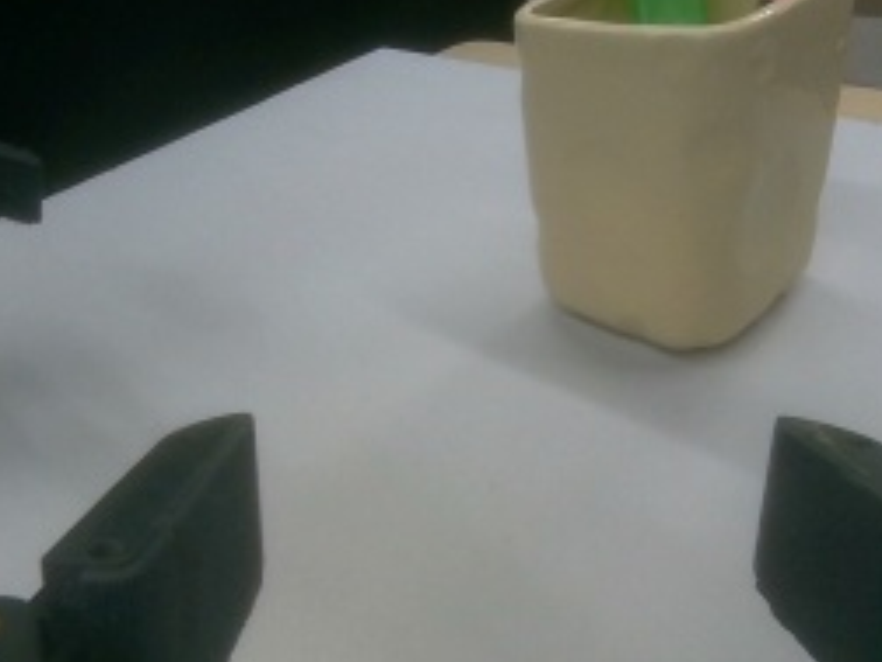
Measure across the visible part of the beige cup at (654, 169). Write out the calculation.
Actual size ≈ 9.8 cm
Endpoints: (530, 169), (824, 169)
Size in the image = 824 - 530 = 294 px
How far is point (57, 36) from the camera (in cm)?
66.7
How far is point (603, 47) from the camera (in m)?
0.21
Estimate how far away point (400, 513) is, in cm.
24.0
